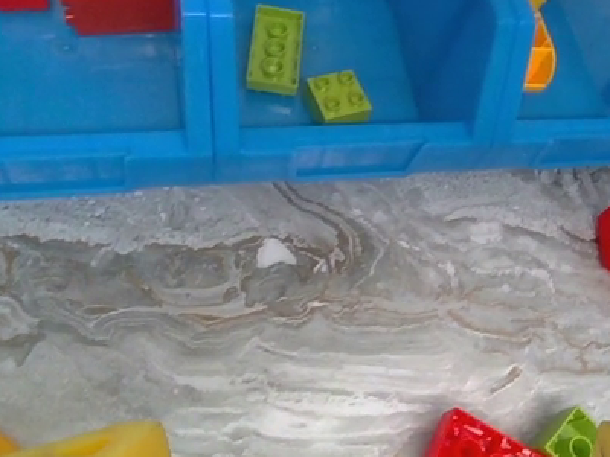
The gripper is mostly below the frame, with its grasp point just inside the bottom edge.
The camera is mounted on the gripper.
The left/right displacement of the tray near (77, 163) relative to the tool tip is 14.1 cm to the left.
Only counting the approach direction, the tray near (77, 163) is forward of the fingertip plane by 19.4 cm.
